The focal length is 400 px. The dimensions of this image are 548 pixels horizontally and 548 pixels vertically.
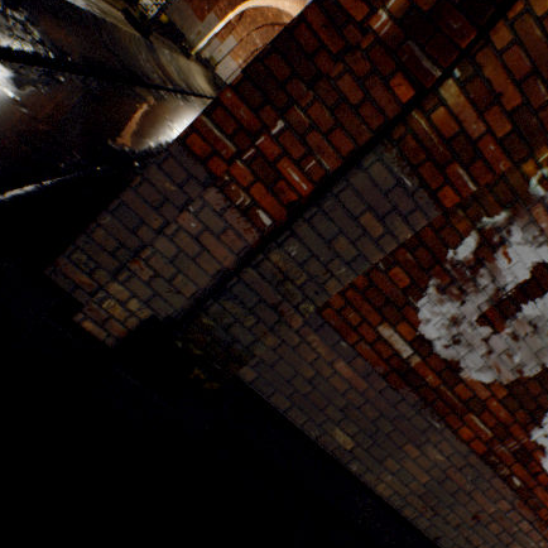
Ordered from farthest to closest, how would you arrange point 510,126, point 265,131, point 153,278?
point 153,278 > point 265,131 > point 510,126

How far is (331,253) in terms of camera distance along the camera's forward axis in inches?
80.9

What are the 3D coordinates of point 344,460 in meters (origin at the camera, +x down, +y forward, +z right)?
(1.30, 2.81, 0.50)

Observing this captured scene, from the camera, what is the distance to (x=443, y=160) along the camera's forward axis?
183cm

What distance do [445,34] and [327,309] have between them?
1520 mm

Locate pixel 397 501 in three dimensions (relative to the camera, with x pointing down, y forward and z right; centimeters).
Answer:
(169, 293, 92)

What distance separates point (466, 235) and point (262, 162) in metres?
1.21

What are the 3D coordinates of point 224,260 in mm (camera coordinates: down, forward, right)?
(-72, 2204, -254)

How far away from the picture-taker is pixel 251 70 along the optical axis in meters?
2.00

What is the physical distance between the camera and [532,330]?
237cm

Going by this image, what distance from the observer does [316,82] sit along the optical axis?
199 centimetres

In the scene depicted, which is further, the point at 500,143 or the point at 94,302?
the point at 94,302

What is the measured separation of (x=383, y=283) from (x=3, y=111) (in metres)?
4.34

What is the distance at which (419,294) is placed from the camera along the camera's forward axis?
2.32 metres

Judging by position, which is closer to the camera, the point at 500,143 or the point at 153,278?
the point at 500,143

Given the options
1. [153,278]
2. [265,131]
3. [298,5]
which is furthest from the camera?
[298,5]

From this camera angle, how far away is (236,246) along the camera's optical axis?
7.12 feet

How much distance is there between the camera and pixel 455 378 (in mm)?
2521

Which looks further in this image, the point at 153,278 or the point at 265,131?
the point at 153,278

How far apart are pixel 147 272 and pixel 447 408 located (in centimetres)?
208

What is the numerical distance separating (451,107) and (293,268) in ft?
3.51

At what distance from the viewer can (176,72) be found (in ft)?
43.4

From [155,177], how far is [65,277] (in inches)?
31.7
